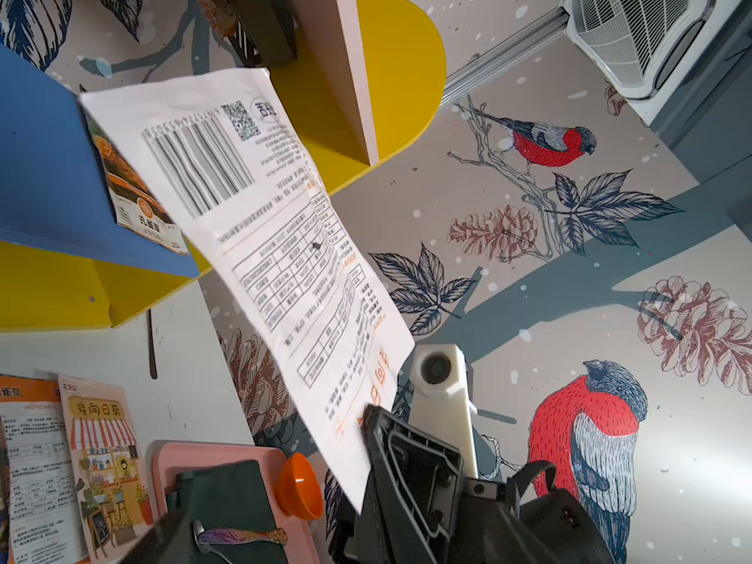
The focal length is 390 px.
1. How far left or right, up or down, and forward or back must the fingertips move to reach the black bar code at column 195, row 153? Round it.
left 2 in / up 3 in / forward 3 in
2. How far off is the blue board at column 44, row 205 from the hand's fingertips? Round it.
13 in
